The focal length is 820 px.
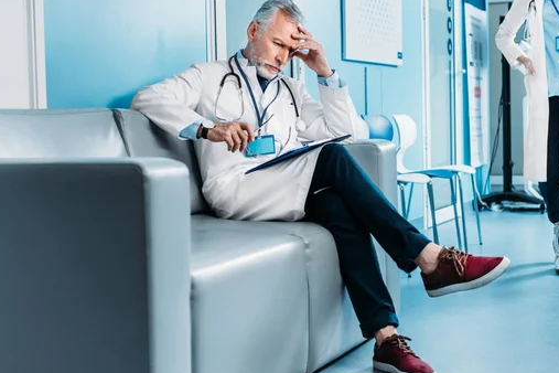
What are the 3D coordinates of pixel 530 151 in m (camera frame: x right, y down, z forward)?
(1.31, -0.18, 4.29)

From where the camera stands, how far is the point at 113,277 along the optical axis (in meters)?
1.65

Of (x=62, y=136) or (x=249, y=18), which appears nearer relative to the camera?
(x=62, y=136)

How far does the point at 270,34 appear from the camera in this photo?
284 centimetres

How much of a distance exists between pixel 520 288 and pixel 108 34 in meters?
2.10

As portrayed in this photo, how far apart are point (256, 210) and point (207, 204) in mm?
304

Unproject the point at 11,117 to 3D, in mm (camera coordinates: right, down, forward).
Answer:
(-673, -173, 2045)

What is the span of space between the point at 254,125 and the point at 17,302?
1.25 m

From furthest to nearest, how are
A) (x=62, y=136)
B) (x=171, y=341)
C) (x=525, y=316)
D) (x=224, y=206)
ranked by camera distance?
(x=525, y=316) → (x=224, y=206) → (x=62, y=136) → (x=171, y=341)

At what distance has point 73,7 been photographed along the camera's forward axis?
8.58 ft

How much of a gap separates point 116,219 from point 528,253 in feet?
11.2

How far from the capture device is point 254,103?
2.82 m

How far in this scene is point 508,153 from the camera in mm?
6985

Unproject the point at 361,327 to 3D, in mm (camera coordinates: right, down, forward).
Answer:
(243, 419, 2443)

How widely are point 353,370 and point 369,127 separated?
6.16 feet

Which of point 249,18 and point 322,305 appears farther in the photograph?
point 249,18

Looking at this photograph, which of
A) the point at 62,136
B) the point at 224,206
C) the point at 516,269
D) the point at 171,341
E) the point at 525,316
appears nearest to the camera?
the point at 171,341

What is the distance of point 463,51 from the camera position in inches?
272

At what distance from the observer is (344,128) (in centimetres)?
297

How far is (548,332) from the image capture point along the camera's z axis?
2851 millimetres

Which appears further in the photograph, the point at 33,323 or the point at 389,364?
the point at 389,364

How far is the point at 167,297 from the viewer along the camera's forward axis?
1653 mm

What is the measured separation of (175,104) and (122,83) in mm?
372
